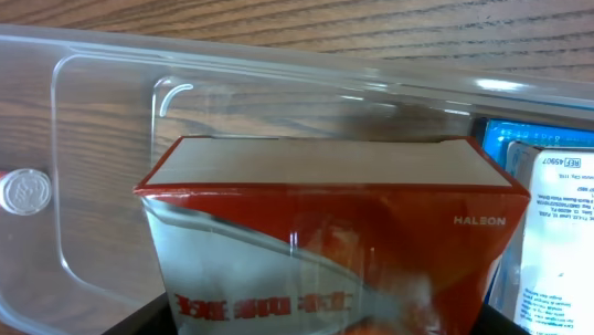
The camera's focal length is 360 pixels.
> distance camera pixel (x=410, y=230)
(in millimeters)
65 mm
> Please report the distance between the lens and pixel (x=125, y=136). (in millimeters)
258 mm
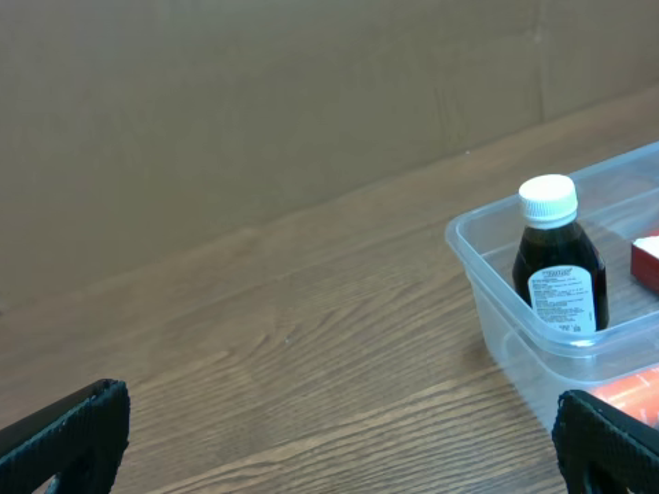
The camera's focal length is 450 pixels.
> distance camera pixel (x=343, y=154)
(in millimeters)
595 mm
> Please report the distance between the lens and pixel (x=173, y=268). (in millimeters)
584 mm
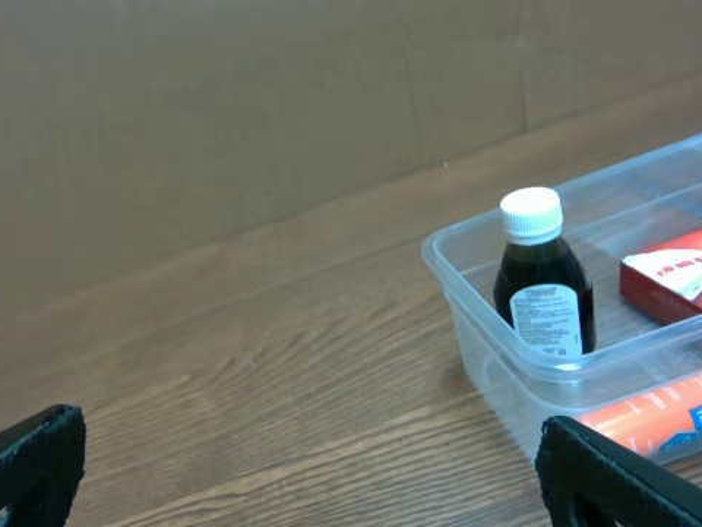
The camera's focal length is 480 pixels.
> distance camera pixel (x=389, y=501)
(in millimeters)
259 mm
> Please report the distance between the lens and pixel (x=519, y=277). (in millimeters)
272 mm
